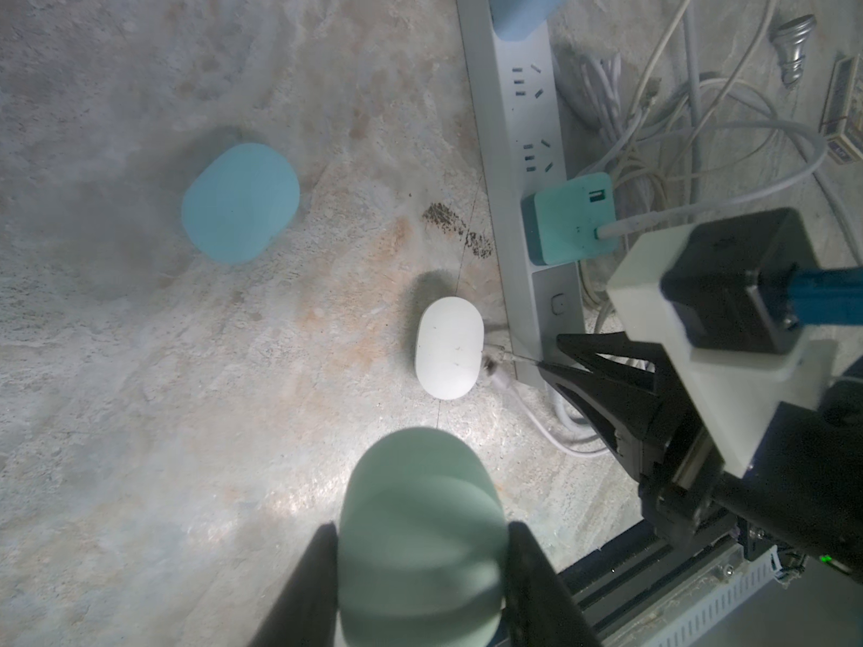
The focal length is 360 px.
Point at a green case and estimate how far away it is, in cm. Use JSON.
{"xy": [419, 565], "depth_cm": 7.9}
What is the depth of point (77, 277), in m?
0.176
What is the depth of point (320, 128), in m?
0.211
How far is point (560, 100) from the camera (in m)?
0.273
